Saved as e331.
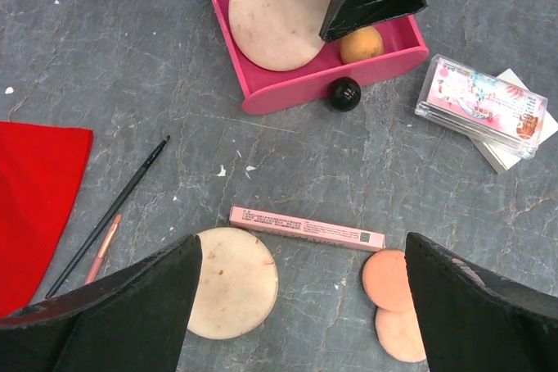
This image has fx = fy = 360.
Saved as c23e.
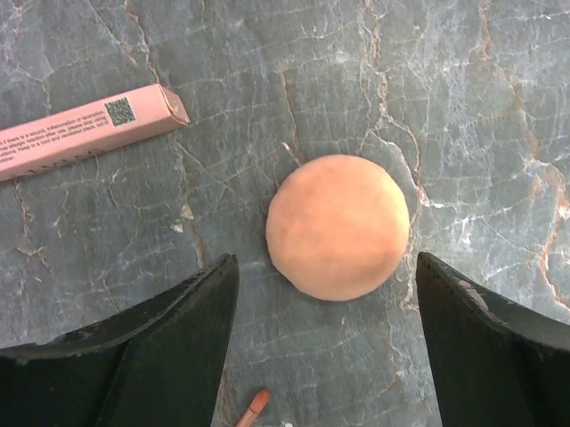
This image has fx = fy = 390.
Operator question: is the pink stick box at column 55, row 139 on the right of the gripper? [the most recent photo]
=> nope
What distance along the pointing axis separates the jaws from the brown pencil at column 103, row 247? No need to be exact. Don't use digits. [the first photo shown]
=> seven centimetres
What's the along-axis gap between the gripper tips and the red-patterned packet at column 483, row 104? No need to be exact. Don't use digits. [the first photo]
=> nineteen centimetres
